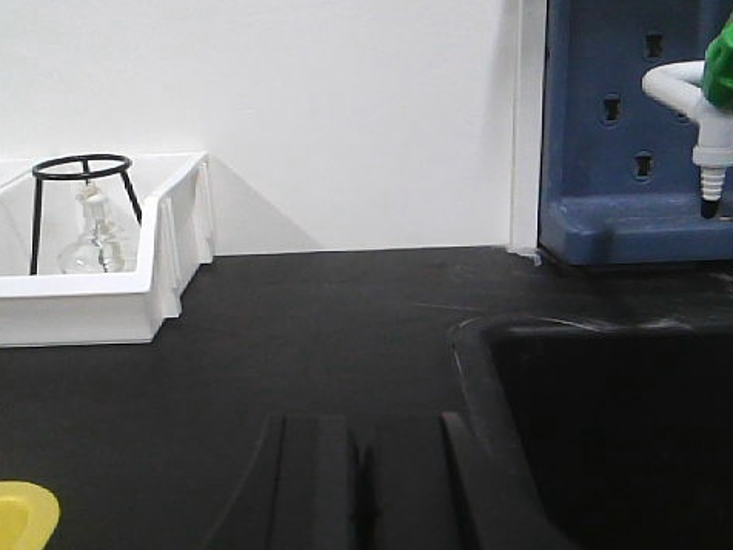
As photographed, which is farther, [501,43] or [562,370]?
[501,43]

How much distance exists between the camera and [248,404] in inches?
20.35

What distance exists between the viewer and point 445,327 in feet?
2.030

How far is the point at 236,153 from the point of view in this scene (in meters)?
0.777

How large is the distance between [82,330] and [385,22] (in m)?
0.399

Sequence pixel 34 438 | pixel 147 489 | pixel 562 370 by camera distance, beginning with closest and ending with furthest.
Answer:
pixel 147 489 → pixel 34 438 → pixel 562 370

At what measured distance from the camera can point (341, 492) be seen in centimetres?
9.3

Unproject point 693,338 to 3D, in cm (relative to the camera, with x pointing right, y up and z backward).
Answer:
(25.4, -4.9, -59.6)

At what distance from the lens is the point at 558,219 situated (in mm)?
725

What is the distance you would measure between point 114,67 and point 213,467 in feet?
1.520

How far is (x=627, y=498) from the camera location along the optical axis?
644 mm

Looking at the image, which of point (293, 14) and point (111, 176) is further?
point (293, 14)

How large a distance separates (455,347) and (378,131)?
280mm

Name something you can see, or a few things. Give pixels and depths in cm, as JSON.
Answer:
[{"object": "black sink", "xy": [667, 461], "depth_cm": 63.3}, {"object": "flask", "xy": [94, 238], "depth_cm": 67.0}]

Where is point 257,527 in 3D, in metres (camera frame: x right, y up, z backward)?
(-0.012, -0.029, -0.087)

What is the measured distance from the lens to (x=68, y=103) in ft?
2.494

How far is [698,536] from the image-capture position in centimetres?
65.8

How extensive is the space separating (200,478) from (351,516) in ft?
1.231
